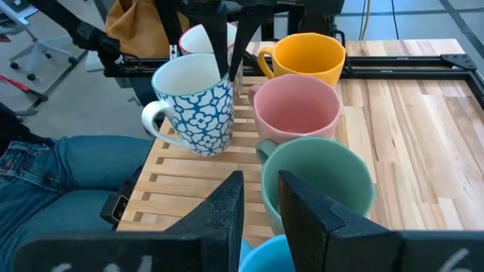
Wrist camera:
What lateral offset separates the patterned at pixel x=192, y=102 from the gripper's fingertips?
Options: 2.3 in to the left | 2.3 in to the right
2.3 in to the left
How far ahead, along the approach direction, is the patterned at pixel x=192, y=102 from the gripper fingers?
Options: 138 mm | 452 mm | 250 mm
138 mm
